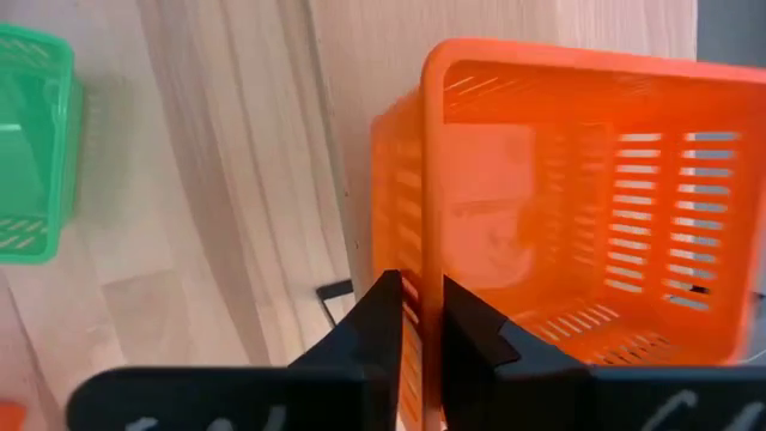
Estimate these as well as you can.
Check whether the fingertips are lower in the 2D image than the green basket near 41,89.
yes
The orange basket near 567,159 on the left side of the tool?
no
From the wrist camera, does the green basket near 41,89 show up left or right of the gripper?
left
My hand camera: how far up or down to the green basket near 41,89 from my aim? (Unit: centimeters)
up by 4.7 cm
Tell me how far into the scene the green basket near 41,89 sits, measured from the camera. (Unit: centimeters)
22.9 cm
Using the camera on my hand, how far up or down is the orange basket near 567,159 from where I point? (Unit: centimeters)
up by 1.7 cm
